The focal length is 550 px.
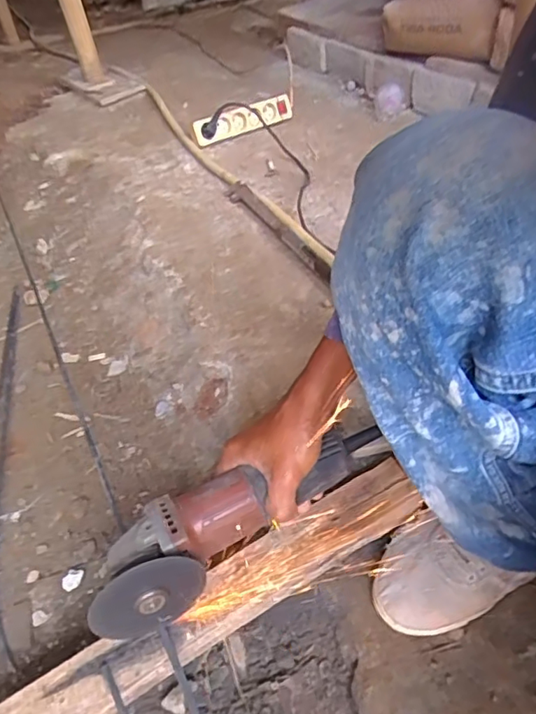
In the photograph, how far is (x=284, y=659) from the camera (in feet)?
1.75

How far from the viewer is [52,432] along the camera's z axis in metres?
0.83

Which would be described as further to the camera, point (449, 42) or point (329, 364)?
point (449, 42)

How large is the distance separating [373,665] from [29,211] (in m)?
1.22

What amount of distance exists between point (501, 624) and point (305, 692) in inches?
7.80

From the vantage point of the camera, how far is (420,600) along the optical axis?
1.612ft

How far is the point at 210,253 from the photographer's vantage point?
986 mm

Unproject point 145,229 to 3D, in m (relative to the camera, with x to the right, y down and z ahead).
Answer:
(-0.231, -0.239, 1.056)

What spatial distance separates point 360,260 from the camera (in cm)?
27.0

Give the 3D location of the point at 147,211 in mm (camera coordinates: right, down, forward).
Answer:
(-236, -286, 1105)

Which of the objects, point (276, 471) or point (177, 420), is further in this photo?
point (177, 420)

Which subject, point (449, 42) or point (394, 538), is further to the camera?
point (449, 42)

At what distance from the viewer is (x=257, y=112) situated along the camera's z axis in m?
1.37

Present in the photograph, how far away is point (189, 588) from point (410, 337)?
0.33 m

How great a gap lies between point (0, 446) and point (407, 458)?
2.162ft

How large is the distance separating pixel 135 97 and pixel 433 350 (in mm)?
1572

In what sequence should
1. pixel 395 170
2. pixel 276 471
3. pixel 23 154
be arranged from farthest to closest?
pixel 23 154, pixel 276 471, pixel 395 170

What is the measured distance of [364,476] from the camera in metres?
0.58

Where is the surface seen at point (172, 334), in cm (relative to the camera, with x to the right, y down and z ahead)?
(-15.2, -3.5, 88.2)

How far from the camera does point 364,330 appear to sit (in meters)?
0.29

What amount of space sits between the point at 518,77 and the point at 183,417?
0.60m

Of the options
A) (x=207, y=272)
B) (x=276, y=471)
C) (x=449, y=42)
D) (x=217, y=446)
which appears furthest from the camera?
(x=449, y=42)

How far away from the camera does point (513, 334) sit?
0.24m
